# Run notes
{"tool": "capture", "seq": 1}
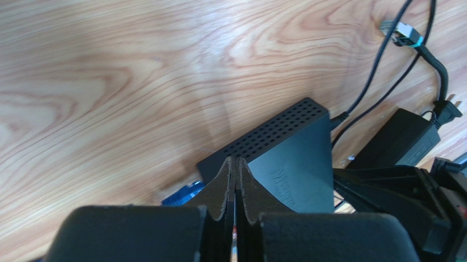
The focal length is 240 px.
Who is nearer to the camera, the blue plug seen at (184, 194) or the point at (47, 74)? point at (47, 74)
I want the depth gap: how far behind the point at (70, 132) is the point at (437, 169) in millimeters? 85
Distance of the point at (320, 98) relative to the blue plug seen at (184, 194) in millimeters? 130
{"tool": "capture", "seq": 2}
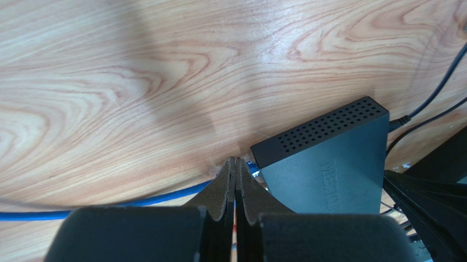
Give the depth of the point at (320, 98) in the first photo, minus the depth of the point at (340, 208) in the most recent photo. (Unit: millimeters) -38
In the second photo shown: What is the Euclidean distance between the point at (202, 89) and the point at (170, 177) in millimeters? 81
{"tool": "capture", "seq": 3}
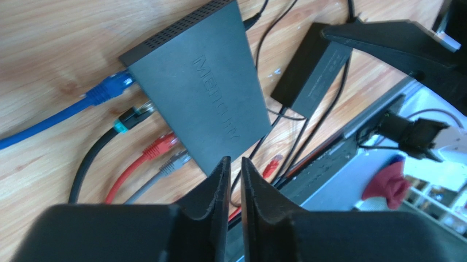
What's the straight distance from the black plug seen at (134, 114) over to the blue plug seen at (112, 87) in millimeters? 27
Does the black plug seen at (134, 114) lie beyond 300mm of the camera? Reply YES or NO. NO
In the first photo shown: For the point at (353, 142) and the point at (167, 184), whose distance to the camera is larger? point at (353, 142)
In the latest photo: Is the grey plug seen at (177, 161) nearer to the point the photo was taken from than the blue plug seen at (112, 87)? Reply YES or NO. NO
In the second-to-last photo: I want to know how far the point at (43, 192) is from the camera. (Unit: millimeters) 168
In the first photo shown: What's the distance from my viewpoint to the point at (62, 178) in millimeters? 130
